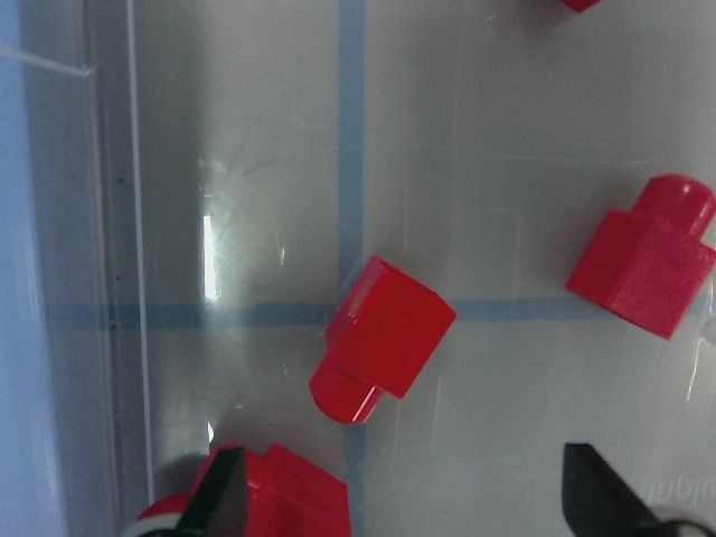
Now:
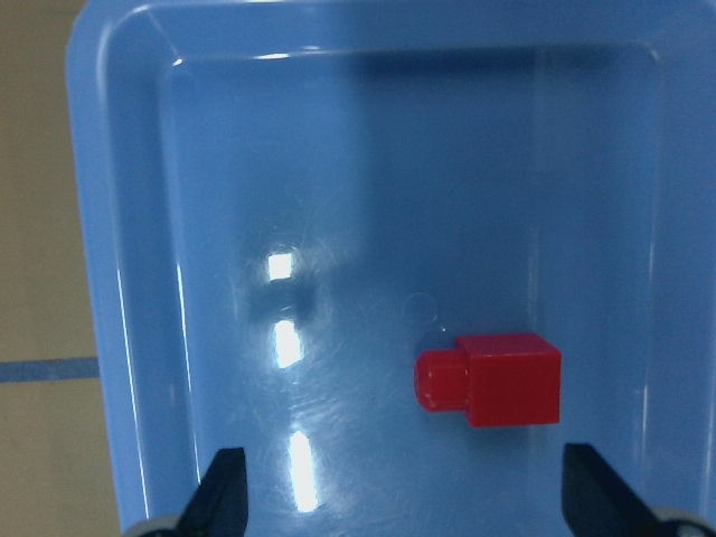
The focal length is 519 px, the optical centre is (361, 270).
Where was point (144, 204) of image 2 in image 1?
out of view
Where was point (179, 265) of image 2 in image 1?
out of view
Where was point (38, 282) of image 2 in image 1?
out of view
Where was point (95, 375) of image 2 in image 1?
out of view
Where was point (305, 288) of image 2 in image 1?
out of view
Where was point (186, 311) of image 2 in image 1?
out of view
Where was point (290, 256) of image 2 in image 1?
out of view
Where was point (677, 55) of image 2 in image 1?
out of view
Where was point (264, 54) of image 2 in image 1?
out of view
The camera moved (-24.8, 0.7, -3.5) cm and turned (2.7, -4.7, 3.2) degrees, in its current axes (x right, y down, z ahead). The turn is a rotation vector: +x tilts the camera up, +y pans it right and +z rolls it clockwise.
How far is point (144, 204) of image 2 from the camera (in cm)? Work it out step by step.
In image 1: out of view, so can't triangulate
Depth by eye: about 21.3 cm
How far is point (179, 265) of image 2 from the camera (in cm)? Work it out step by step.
In image 1: out of view, so can't triangulate
Depth by eye: about 22.9 cm
